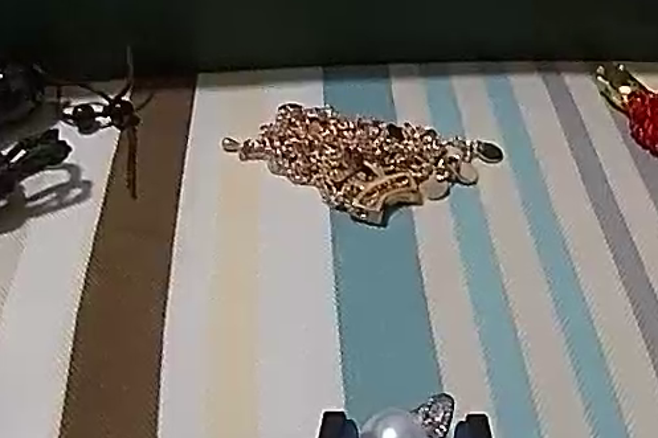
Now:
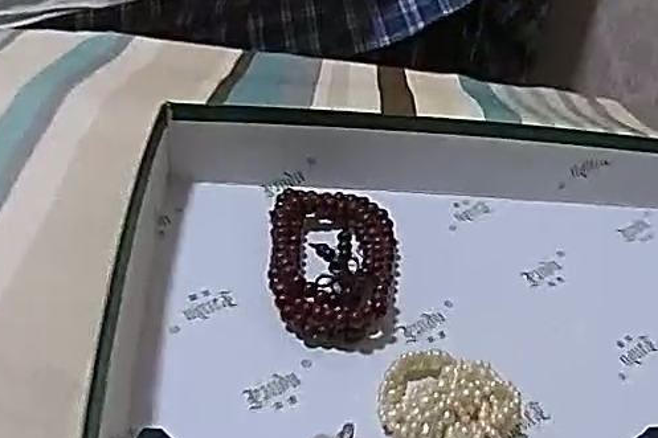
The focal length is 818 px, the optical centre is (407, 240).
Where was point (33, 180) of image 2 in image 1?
out of view
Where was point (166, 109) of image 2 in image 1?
out of view
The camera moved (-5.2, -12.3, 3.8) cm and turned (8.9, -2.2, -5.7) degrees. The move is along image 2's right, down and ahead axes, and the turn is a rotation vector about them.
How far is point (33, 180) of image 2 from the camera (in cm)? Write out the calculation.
In image 1: out of view, so can't triangulate
Depth ≈ 30.4 cm
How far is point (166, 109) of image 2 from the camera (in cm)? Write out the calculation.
In image 1: out of view, so can't triangulate
Depth ≈ 29.7 cm
